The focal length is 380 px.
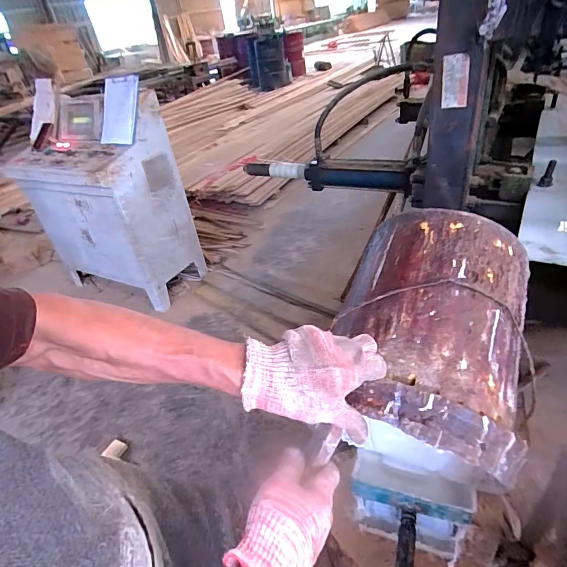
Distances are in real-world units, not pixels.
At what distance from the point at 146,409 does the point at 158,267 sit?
2.820 ft

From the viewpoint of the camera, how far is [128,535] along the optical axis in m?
0.352

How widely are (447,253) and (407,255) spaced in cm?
5.2

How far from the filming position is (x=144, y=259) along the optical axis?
7.059 ft

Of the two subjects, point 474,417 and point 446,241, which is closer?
point 474,417

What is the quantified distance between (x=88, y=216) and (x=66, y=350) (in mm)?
1880

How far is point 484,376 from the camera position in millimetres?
437

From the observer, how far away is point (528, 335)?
5.557ft

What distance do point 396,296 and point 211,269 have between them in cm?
208.9

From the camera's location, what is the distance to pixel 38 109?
220.0 centimetres

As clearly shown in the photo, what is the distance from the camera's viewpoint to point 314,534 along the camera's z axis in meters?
0.380

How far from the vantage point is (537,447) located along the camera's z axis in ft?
4.821

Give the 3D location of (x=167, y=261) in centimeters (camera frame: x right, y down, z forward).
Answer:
(-67.8, -13.1, 220.8)

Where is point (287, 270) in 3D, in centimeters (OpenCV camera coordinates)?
(2.9, -8.7, 243.5)

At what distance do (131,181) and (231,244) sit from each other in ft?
3.448

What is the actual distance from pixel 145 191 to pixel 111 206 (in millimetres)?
186

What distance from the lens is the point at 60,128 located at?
2.214 m

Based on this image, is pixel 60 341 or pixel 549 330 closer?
pixel 60 341

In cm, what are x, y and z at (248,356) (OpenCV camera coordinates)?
(-3.7, 7.6, 39.5)

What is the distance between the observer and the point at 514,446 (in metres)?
0.417

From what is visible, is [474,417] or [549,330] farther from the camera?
[549,330]

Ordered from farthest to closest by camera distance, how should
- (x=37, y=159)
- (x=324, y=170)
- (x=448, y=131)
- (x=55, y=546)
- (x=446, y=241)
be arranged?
(x=37, y=159) > (x=324, y=170) > (x=448, y=131) > (x=446, y=241) > (x=55, y=546)

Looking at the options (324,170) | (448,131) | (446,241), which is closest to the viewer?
(446,241)
